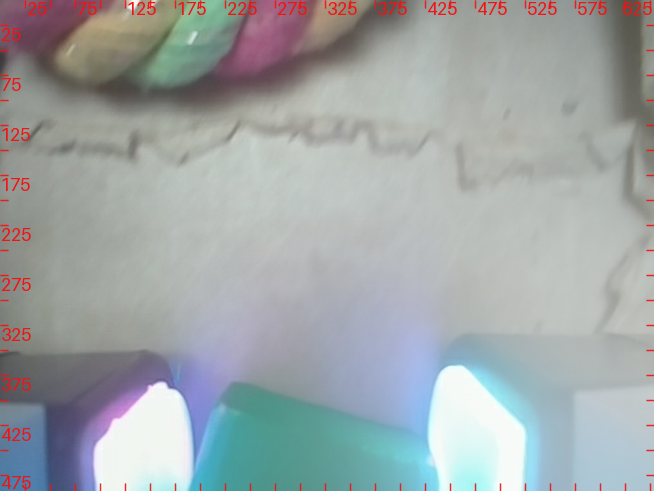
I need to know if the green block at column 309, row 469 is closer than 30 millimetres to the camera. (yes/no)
no
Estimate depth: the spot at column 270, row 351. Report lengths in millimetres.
64 millimetres
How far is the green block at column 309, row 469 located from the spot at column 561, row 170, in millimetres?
57 millimetres
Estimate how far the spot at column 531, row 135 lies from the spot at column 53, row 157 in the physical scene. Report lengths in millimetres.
76 millimetres
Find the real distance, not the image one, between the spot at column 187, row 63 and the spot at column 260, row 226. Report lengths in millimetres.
25 millimetres
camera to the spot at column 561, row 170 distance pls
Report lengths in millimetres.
67 millimetres
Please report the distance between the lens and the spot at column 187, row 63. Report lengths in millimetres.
55 millimetres
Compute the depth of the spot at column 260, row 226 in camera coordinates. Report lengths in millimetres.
65 millimetres
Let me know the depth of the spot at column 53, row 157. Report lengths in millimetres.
63 millimetres
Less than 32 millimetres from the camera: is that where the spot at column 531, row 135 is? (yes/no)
no
